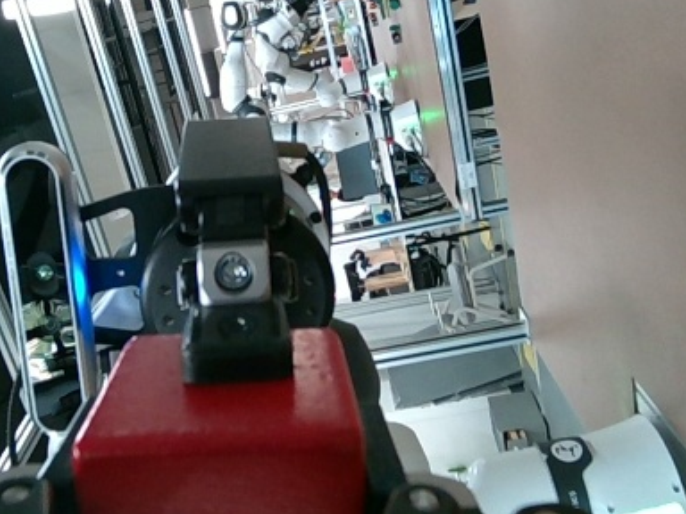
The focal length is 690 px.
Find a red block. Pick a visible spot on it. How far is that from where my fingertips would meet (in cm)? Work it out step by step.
Where the fingertips would meet: at (239, 434), depth ≈ 16.4 cm
Red block: at (222, 491), depth ≈ 12.0 cm
Forward = object depth − fingertip depth = 12.0 − 16.4 = -4.4 cm
Right of the fingertips ≈ 0.0 cm
Down from the fingertips ≈ -0.6 cm
Distance = √(forward² + right² + down²) = √((-4.4)² + 0.0² + (-0.6)²) = 4.4 cm
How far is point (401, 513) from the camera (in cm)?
11.0
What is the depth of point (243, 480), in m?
0.12
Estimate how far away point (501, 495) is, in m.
0.82
